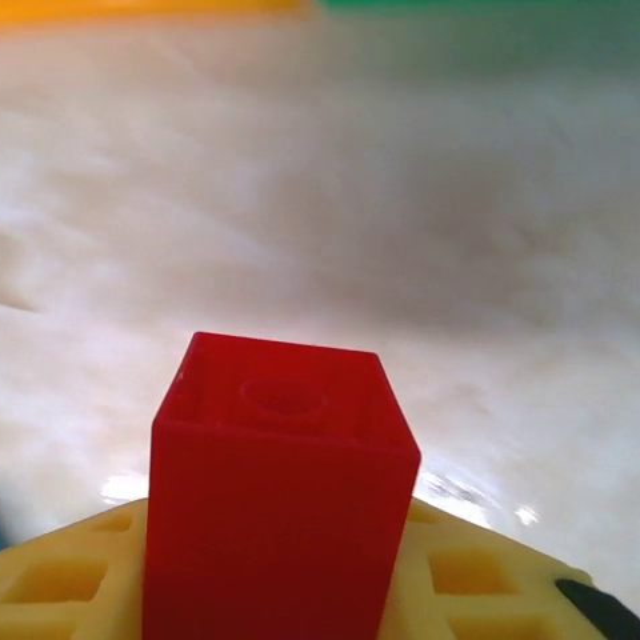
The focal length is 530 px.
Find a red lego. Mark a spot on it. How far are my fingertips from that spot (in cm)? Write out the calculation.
Where the fingertips would meet: at (261, 523), depth ≈ 9.3 cm
Red lego: at (286, 454), depth ≈ 5.8 cm
Forward = object depth − fingertip depth = 5.8 − 9.3 = -3.5 cm
Right of the fingertips ≈ 0.2 cm
Down from the fingertips ≈ -2.1 cm
Distance = √(forward² + right² + down²) = √((-3.5)² + 0.2² + (-2.1)²) = 4.1 cm
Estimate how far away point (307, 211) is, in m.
0.14
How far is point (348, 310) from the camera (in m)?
0.15
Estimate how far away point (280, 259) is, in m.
0.15
